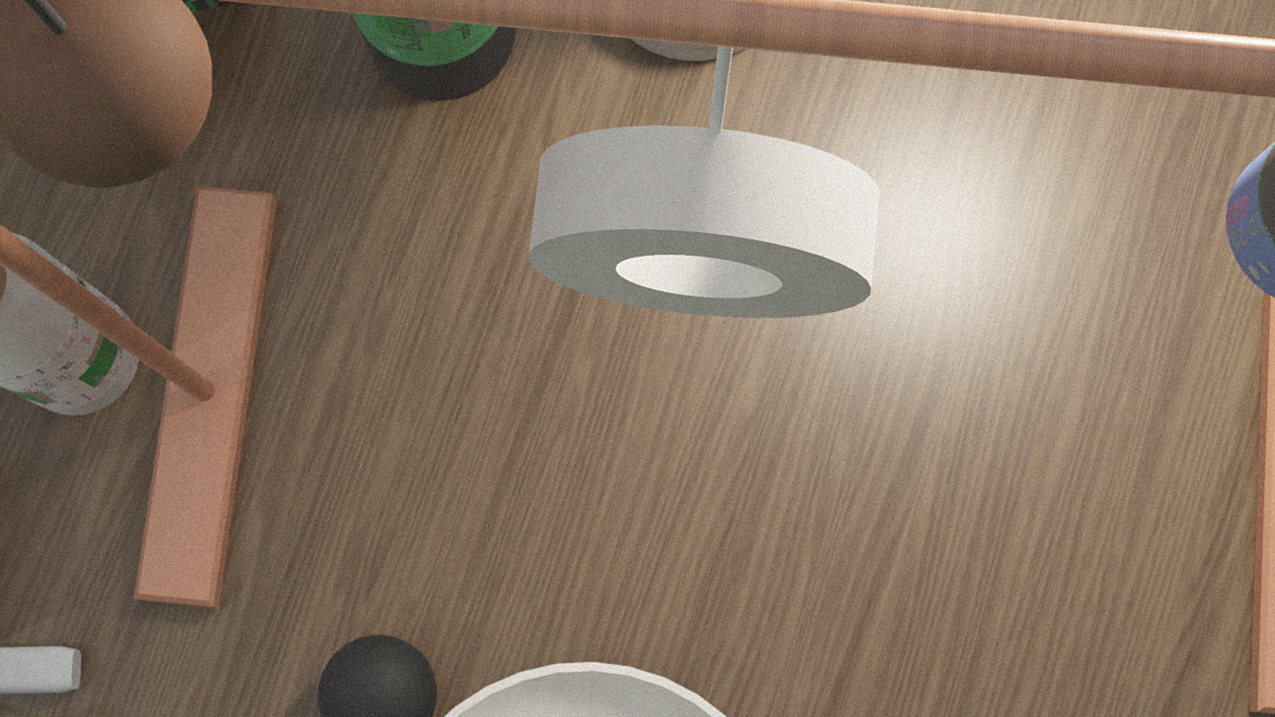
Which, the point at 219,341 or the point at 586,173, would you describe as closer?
the point at 586,173

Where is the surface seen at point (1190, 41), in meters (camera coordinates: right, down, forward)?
(0.080, -0.046, 0.258)

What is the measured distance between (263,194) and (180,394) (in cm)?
8.4

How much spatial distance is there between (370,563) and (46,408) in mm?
136

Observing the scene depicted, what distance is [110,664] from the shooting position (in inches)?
26.23

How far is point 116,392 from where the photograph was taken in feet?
2.230

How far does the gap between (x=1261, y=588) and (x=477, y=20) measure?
49.1 cm

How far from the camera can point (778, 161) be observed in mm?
314

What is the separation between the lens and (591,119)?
0.707 meters

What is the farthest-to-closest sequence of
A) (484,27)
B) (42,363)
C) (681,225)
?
(484,27)
(42,363)
(681,225)

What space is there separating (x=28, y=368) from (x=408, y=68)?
180mm

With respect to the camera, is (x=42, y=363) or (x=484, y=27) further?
(x=484, y=27)

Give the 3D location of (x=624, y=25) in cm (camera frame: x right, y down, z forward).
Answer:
(-0.2, -4.9, 26.0)

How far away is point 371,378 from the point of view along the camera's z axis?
68.7cm

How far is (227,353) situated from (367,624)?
0.116 m

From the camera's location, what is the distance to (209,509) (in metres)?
0.665

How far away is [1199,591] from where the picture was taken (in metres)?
0.670

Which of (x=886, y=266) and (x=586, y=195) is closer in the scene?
(x=586, y=195)

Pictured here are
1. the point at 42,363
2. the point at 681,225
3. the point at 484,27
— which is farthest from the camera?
the point at 484,27

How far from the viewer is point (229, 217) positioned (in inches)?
27.05

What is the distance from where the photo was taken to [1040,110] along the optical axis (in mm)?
707

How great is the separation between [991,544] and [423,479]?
21.7 centimetres

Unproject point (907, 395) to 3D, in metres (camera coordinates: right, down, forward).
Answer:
(0.104, 0.014, 0.685)
